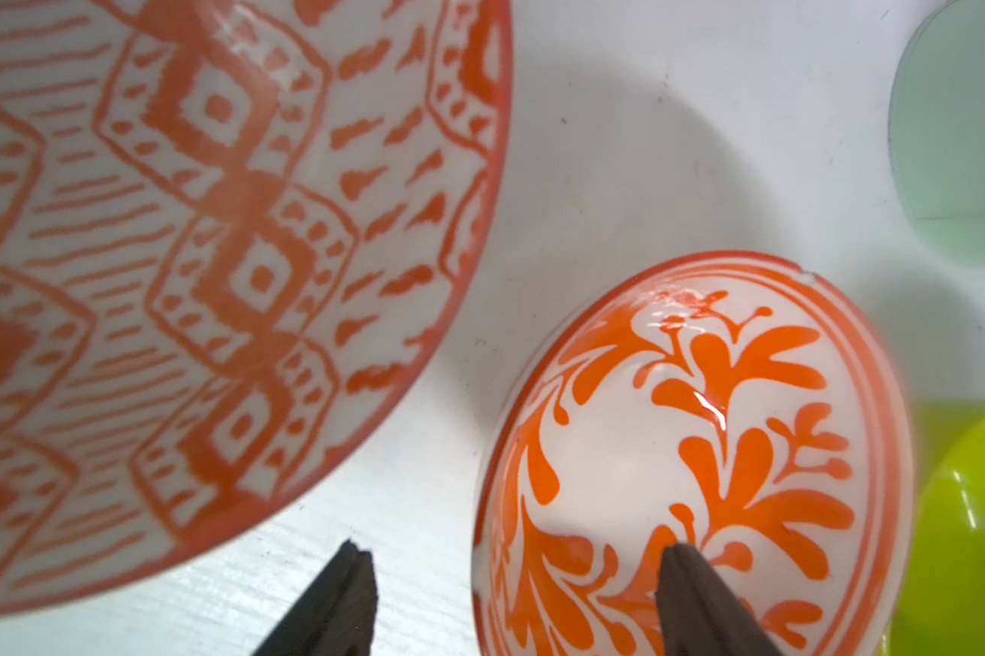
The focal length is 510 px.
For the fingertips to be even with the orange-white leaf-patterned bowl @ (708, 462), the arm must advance 52 millimeters.
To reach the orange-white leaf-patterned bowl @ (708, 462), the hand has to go right.
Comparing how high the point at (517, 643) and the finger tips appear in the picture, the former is lower.
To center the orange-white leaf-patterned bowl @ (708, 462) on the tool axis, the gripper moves 57 millimeters right and 28 millimeters down.
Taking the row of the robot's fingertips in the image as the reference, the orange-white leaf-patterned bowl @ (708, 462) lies above it.
